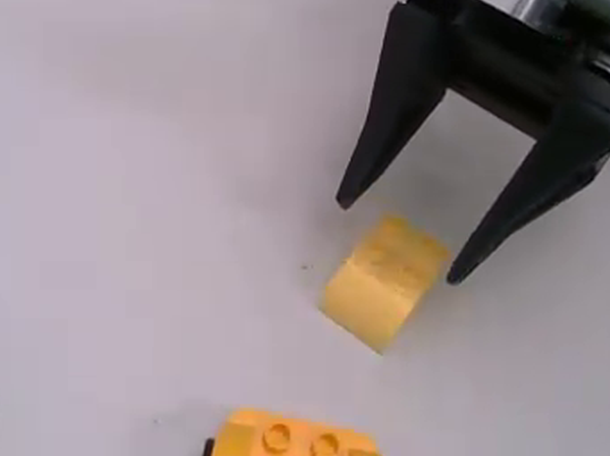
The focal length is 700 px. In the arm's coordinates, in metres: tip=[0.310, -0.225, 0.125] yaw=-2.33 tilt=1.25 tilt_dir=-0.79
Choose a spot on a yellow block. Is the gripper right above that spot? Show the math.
Yellow block: pixel (394, 265)
Spot straight below the gripper: below the image
Gap right in the image ≈ 0.045 m
Gap up in the image ≈ 0.112 m
Image right, in the arm's axes = (cos(yaw), sin(yaw)) = (cos(-2.33), sin(-2.33)) = (-0.688, -0.725)
Image up, in the arm's axes = (-sin(yaw), cos(yaw)) = (0.725, -0.688)
Move = gap right · image right + gap up · image up = 0.045 · (-0.688, -0.725) + 0.112 · (0.725, -0.688) = (0.050, -0.110) m
New position = tip + move = (0.310, -0.225) + (0.050, -0.110) = (0.360, -0.335) m
Distance to move = √(0.050² + (-0.110)²) = 0.121 m
Lined up (within 0.02 m)? 0.121 ≥ 0.02, so no
